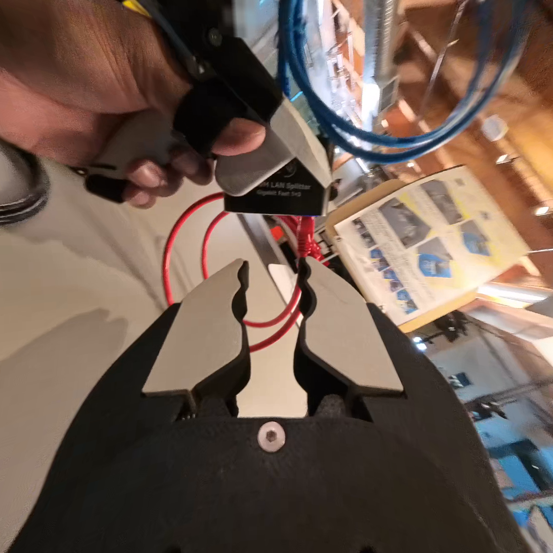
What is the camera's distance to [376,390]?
0.206ft

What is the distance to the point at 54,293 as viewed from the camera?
6.13 inches

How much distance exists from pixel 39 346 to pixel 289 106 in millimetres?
195

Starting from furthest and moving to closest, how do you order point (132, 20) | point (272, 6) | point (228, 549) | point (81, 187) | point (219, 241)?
point (272, 6), point (219, 241), point (81, 187), point (132, 20), point (228, 549)

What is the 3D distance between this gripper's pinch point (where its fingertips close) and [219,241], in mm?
274

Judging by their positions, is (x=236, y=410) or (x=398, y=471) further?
(x=236, y=410)

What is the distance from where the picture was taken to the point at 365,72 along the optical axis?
365.4 centimetres

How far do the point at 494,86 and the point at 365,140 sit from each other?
0.272 feet

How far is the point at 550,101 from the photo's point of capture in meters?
2.40

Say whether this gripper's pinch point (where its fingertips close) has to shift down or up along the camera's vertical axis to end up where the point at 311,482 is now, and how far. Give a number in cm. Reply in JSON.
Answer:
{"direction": "down", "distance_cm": 4.7}

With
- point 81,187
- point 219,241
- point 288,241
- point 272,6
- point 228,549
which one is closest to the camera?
point 228,549

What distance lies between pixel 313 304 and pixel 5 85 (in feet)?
0.54

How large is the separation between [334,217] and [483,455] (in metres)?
0.59

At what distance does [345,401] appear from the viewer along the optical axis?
6.4 cm

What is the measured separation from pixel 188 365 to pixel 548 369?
6.63m

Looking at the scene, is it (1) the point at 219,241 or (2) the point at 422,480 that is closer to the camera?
(2) the point at 422,480

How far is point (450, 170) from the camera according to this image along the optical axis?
61.8 centimetres

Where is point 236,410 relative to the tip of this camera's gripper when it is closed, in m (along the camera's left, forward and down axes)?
(0.038, 0.084, 0.140)

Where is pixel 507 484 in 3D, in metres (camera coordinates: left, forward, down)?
(-3.484, 3.506, 3.140)

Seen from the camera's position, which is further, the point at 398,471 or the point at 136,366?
the point at 136,366

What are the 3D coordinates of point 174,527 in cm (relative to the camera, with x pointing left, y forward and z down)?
(1.7, 3.9, 4.2)

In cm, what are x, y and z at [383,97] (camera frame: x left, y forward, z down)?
(-172.3, 372.7, -288.0)

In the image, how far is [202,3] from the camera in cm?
9.4

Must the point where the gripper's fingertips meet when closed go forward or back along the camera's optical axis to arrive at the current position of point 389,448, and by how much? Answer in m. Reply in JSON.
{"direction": "back", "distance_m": 0.096}

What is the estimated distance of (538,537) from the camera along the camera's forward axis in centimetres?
174.9

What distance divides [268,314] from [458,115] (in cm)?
33.5

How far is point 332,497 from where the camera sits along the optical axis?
42 mm
